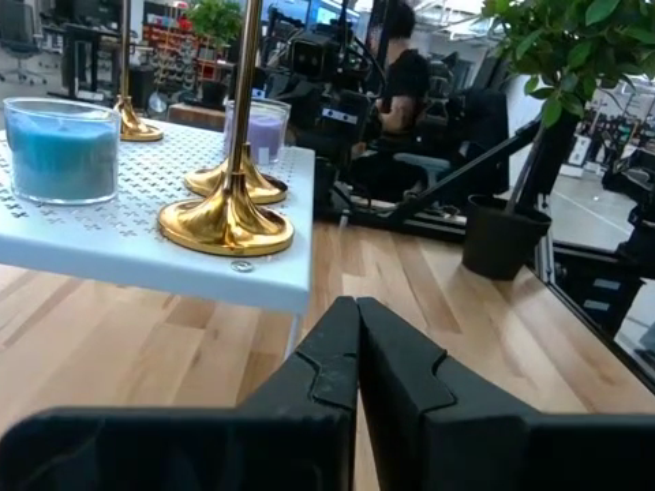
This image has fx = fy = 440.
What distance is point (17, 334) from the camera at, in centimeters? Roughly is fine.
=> About 33 cm from the camera.
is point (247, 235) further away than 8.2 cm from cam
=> Yes
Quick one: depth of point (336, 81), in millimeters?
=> 582 mm or so.
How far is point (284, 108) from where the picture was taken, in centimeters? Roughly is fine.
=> Approximately 39 cm.
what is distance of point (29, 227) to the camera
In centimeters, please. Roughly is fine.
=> Roughly 18 cm from the viewpoint.
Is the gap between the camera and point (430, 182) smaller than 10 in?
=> No
